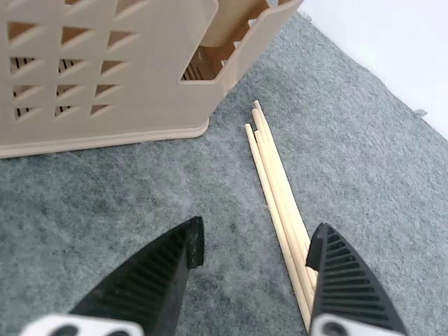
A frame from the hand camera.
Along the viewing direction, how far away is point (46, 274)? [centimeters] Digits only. 15
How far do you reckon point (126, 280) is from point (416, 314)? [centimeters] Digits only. 23
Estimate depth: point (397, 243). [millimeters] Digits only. 247
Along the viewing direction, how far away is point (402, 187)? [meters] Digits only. 0.28
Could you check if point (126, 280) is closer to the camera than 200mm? yes
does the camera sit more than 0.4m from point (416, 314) no
